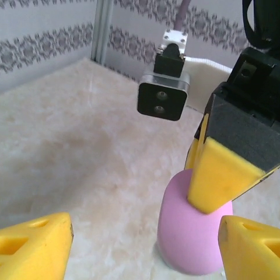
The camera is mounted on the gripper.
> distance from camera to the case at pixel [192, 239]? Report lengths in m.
I'd say 0.117 m.
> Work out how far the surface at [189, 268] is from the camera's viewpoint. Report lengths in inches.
Its depth is about 4.5 in.
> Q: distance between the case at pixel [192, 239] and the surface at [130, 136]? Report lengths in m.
Estimated: 0.411 m.
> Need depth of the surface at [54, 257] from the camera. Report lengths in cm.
Maybe 7.8 cm.
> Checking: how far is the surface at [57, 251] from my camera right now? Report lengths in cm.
8.0 cm or so.
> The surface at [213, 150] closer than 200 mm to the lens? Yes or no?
yes
